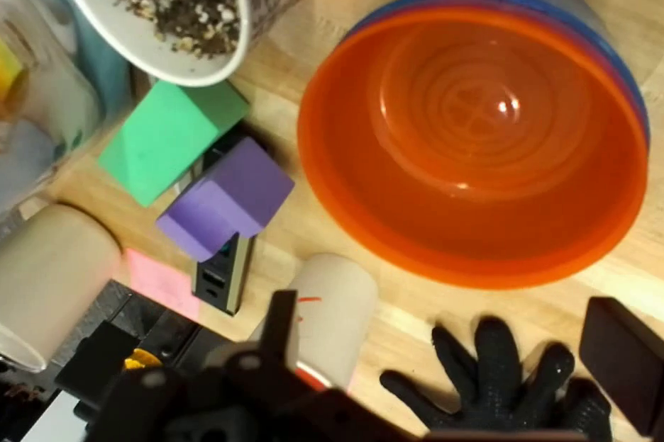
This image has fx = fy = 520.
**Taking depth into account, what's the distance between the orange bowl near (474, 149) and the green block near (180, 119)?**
0.144 m

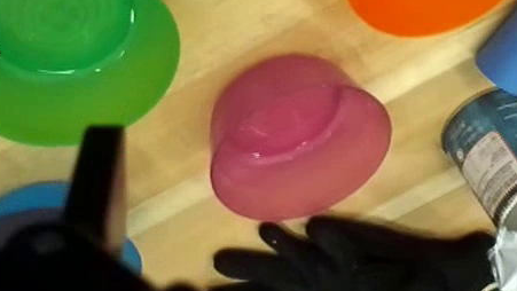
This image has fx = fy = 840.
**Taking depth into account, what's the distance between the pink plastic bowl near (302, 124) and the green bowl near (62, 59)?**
0.156 m

